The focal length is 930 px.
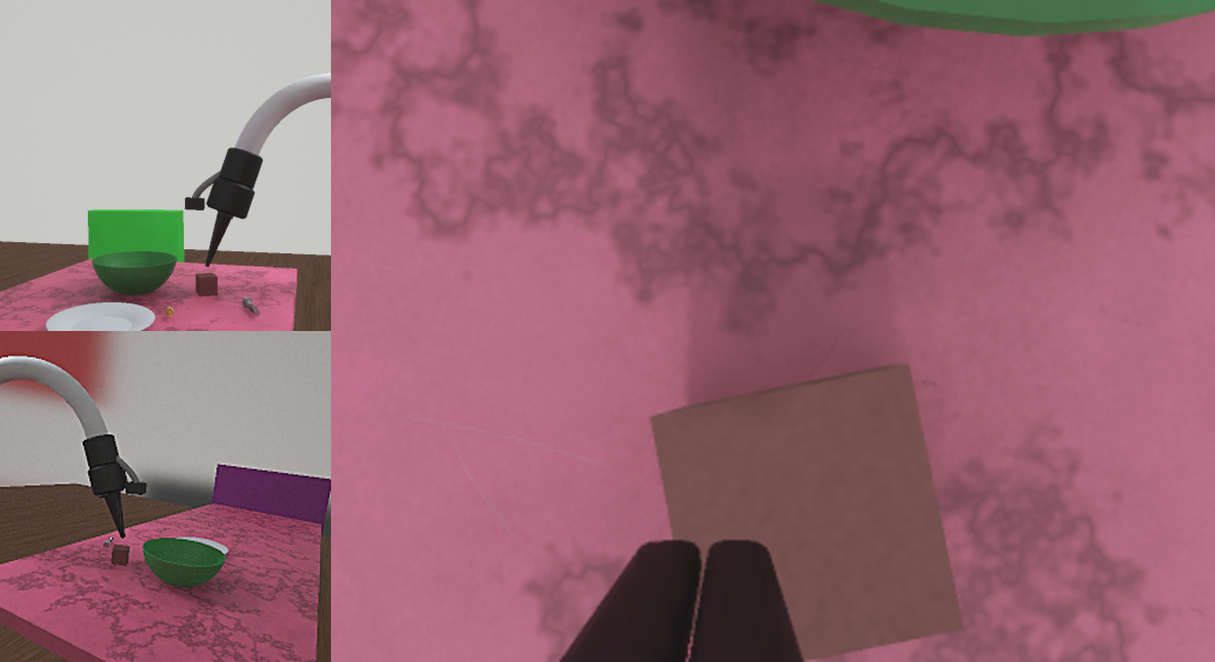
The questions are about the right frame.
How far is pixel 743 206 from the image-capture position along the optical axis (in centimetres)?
16.0

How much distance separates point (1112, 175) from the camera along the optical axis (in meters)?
0.157

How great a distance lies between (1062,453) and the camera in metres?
0.156

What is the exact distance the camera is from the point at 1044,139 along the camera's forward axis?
158 millimetres

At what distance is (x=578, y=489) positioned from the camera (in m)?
0.159

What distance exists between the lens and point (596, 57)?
0.162 m

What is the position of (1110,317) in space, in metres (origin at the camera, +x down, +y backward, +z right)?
(-0.002, -0.156, 0.057)

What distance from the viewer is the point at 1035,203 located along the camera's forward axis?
0.157 metres

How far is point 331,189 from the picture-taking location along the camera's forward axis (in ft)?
0.535

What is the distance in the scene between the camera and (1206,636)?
15.3 cm
